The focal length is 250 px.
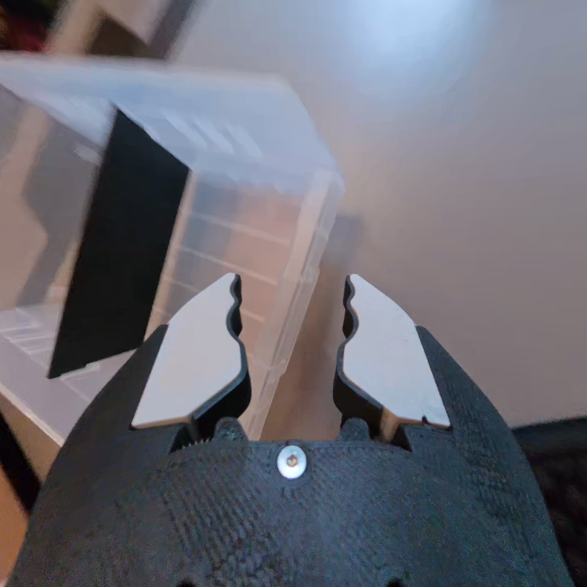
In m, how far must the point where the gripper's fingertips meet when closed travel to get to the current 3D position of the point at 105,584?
0.123

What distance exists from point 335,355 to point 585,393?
0.145 m

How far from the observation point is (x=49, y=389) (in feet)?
0.577

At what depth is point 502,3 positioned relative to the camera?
0.155 meters

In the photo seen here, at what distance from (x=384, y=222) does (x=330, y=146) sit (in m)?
0.075

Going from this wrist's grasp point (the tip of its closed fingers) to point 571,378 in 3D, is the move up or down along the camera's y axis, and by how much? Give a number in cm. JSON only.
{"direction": "down", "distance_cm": 5.9}

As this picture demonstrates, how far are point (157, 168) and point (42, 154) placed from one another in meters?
0.256

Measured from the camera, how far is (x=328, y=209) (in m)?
0.149

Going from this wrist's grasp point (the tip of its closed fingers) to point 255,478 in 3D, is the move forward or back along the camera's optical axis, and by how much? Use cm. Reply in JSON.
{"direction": "back", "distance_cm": 9.7}

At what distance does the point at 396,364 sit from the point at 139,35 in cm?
39.8

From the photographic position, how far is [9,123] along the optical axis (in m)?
0.358

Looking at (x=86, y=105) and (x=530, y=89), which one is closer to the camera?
(x=530, y=89)

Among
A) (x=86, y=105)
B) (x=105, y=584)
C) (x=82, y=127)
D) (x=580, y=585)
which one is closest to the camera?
(x=105, y=584)

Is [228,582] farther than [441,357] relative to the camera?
No

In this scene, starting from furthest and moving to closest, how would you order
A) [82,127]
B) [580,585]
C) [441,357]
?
[82,127] → [580,585] → [441,357]

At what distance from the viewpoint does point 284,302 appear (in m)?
0.150

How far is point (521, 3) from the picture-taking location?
15.1 cm

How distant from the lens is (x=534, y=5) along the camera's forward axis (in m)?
0.149

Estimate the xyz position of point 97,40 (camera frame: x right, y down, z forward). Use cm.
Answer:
(-22.6, -29.1, 28.3)

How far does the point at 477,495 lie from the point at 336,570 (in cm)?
3.2

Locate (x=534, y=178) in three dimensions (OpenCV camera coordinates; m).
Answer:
(0.146, -0.070, 0.149)

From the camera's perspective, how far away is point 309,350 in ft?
0.654

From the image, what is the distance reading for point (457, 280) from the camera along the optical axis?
0.163 metres

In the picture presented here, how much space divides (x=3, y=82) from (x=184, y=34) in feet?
0.513

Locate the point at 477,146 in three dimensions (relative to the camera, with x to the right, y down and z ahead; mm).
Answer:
(119, -95, 159)

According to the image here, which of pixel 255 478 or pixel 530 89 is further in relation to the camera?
pixel 530 89

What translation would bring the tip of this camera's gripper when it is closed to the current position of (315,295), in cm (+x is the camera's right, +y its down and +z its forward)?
(1.8, 1.0, 5.3)
